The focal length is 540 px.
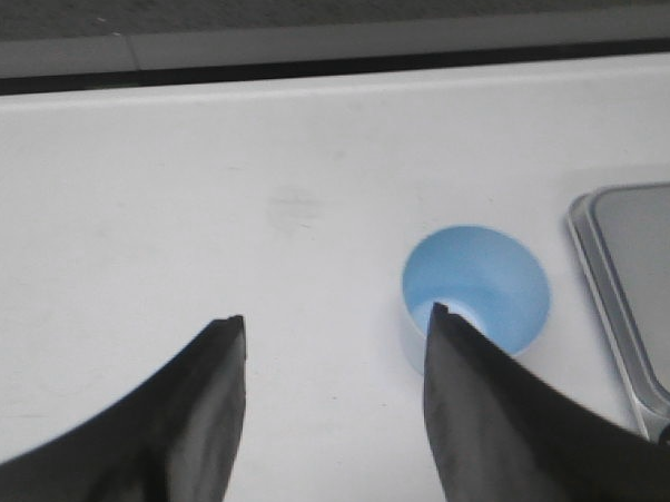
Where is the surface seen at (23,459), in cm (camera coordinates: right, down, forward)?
(-3.8, 2.5, 6.9)

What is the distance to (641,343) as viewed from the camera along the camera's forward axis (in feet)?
1.019

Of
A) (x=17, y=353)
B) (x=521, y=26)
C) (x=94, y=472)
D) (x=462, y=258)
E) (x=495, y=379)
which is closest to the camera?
(x=94, y=472)

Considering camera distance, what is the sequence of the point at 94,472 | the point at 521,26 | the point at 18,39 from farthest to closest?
the point at 521,26, the point at 18,39, the point at 94,472

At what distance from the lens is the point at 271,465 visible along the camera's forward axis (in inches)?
12.28

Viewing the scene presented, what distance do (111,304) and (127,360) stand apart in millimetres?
40

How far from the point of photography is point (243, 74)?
1.483 ft

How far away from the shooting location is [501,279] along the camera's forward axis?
31.4cm

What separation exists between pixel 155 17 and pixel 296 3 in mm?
101

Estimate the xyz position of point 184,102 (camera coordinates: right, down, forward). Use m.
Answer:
(-0.121, -0.119, 0.435)

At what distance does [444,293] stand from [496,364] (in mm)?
256

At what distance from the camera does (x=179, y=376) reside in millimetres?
94

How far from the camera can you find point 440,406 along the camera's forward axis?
0.373ft

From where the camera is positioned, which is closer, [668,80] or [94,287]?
[94,287]

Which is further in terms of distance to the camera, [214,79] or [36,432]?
[214,79]

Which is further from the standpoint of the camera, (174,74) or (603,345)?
(174,74)

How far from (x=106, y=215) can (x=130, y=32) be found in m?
0.135

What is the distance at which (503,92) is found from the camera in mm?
444

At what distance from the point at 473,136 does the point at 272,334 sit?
218mm

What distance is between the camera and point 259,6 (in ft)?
1.250

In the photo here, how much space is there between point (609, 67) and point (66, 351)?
468 mm

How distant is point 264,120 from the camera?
42.8 centimetres

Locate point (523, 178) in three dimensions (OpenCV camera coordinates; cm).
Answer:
(14.0, -5.4, 40.4)
